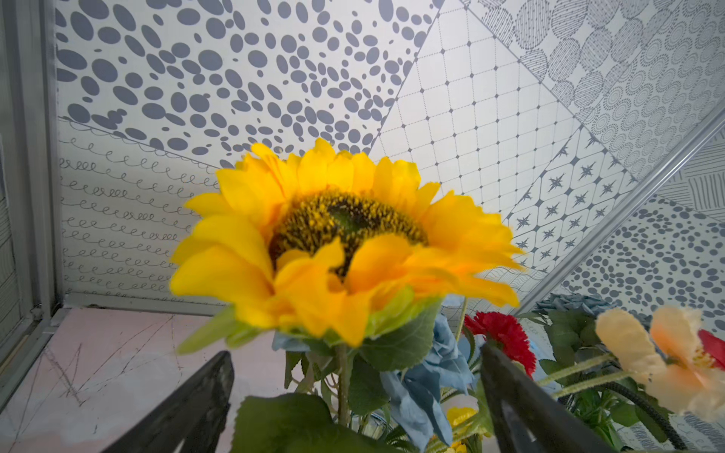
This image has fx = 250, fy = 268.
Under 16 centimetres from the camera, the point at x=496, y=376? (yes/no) yes
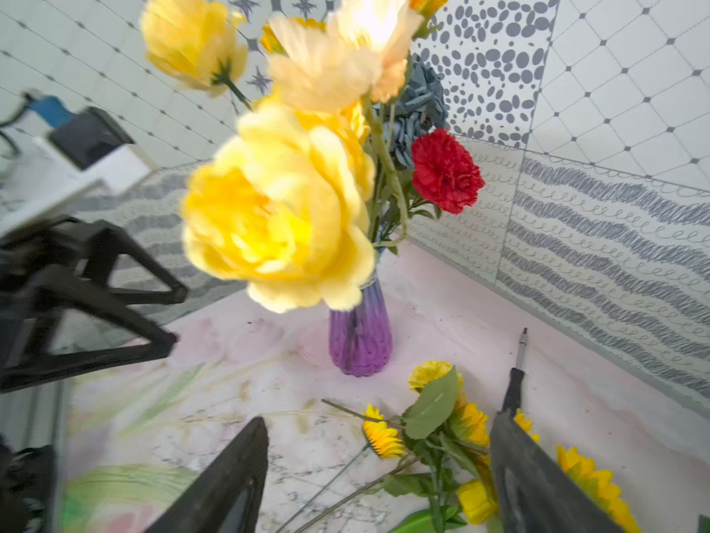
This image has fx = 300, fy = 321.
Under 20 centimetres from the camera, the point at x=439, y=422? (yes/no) no
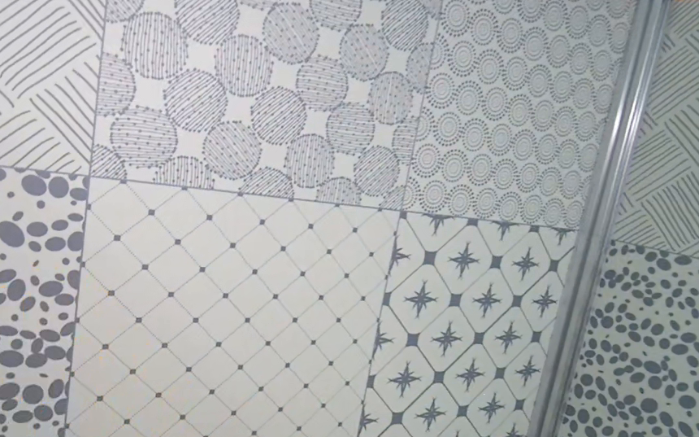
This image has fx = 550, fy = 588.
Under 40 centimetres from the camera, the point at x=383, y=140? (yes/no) no
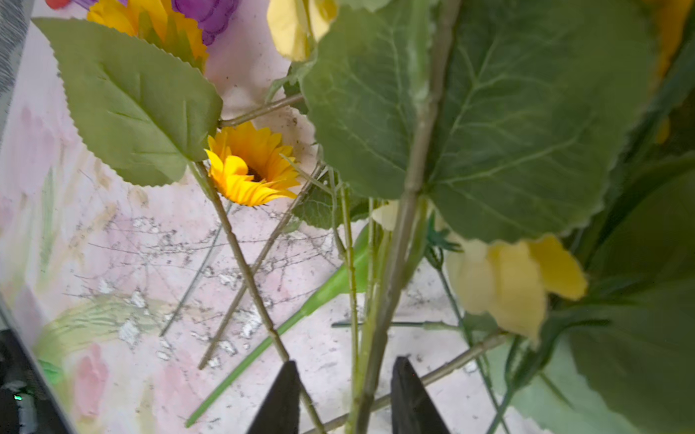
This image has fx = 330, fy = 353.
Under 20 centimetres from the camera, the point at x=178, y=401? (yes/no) no
